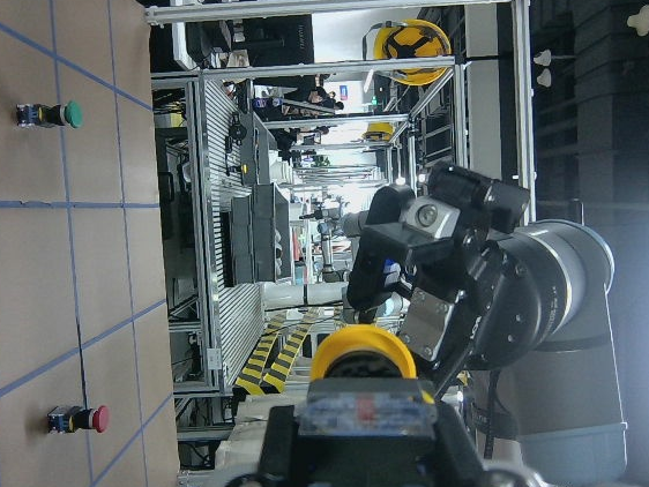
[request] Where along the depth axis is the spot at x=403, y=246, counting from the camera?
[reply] 0.20 m
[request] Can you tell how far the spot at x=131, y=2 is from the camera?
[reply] 1.22 m
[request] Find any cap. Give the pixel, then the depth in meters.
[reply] x=363, y=351, 0.19 m
